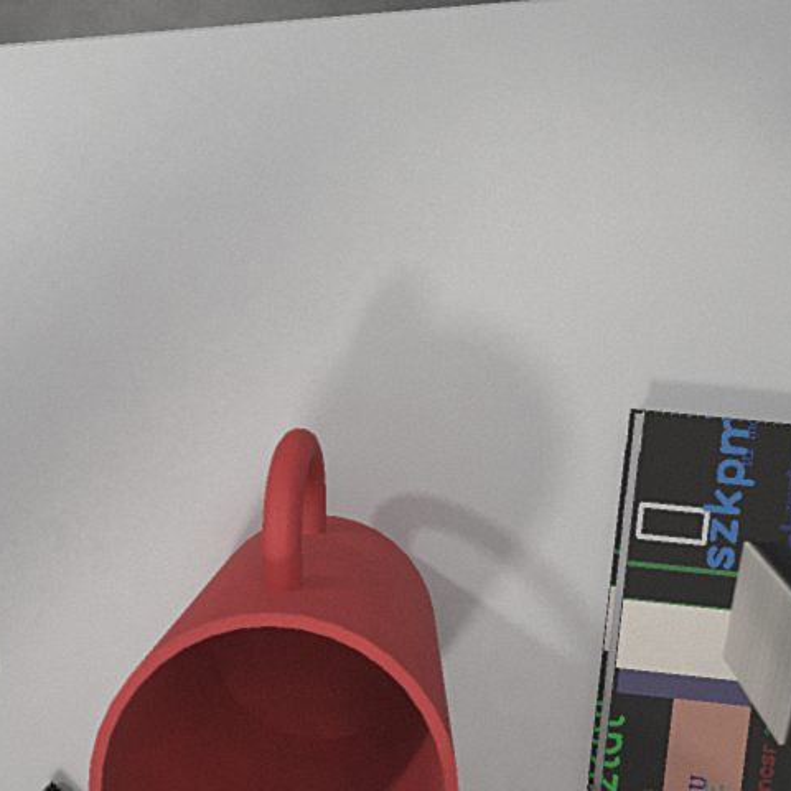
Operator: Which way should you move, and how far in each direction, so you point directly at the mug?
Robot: Move 2.5 centimetres left and 13.0 centimetres down.
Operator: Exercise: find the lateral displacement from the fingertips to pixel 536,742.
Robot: 6.5 centimetres right or so.
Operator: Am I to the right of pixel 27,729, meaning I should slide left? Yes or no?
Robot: Yes
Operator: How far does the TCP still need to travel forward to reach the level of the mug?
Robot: Estimated 13.6 centimetres.
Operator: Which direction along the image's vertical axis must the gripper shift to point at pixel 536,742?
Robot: The gripper should go down.
